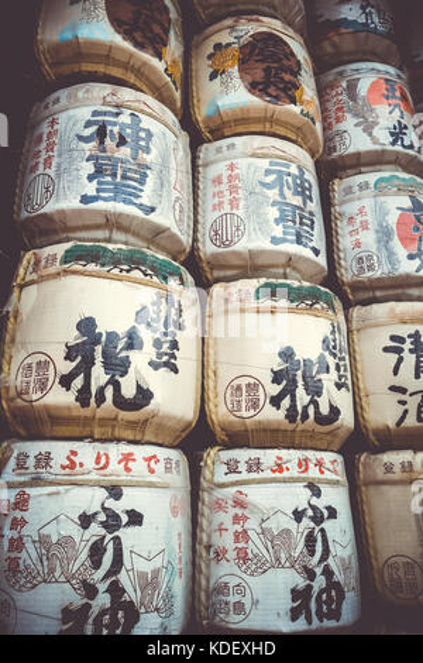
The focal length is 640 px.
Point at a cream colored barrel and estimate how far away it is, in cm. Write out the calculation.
Location: (275, 542)
Opposite edges: (261, 449), (289, 632)
Size in the image = √((289 − 261)² + (632 − 449)²) = 185 px
Actual size ≈ 56.0 cm
Distance from the camera = focal length × actual size / size in the image = 640 × 56.0 / 185 = 193.7 cm
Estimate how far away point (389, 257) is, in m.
2.427
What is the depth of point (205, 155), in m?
2.473
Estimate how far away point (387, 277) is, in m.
2.411
